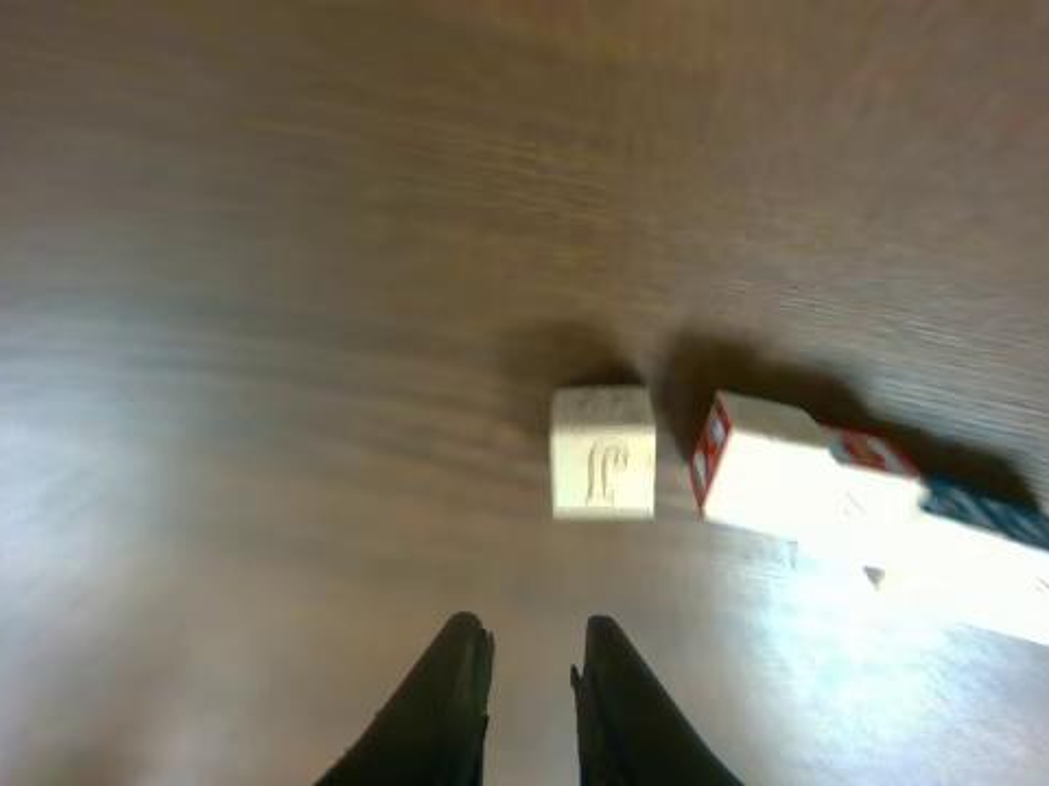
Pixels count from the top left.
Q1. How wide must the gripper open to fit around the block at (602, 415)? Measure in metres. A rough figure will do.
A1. about 0.03 metres

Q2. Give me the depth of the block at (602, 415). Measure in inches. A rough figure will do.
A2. about 8 inches

